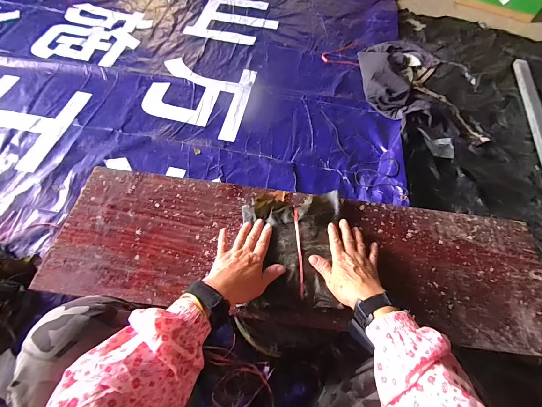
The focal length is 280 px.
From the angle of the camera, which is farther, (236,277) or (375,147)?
(375,147)

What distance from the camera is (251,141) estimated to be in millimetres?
1070

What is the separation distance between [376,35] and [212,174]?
114.2 cm

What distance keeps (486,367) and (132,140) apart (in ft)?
4.253

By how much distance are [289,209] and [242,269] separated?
15.8 cm

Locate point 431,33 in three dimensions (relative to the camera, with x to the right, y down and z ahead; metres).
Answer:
(0.855, -0.909, 1.441)

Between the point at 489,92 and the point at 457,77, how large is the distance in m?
0.156

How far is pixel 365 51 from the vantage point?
52.60 inches

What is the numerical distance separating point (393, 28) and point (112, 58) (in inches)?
54.40

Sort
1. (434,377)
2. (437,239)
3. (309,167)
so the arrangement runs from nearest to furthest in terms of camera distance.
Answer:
(434,377) < (437,239) < (309,167)

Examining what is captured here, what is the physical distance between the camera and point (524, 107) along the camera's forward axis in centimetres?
118.5

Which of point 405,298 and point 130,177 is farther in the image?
point 130,177

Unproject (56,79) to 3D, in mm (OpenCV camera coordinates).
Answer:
(-869, -506, 1164)

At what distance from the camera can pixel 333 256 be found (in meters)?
0.491

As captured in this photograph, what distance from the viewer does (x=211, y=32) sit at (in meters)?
1.383

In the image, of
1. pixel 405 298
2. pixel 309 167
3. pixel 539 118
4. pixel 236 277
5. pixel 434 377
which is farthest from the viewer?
pixel 539 118

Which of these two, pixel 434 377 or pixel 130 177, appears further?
pixel 130 177

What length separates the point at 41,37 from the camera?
4.173 feet

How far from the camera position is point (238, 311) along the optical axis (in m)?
0.470

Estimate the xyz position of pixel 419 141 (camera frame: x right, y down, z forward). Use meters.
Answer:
(0.562, -0.236, 1.041)

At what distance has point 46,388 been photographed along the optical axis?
0.311 m

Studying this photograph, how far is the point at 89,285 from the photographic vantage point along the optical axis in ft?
1.589

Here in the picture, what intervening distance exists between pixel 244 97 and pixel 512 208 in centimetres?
109.7
